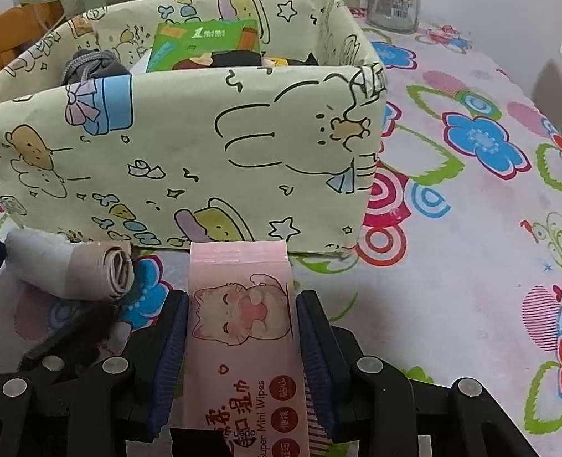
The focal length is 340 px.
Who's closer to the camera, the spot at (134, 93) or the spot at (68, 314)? The spot at (134, 93).
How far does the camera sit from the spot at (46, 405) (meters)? Around 0.059 m.
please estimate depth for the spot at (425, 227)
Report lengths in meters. Around 0.182 m.
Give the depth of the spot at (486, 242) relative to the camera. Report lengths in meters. Around 0.174 m.
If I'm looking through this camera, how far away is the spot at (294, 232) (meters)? Around 0.152 m.
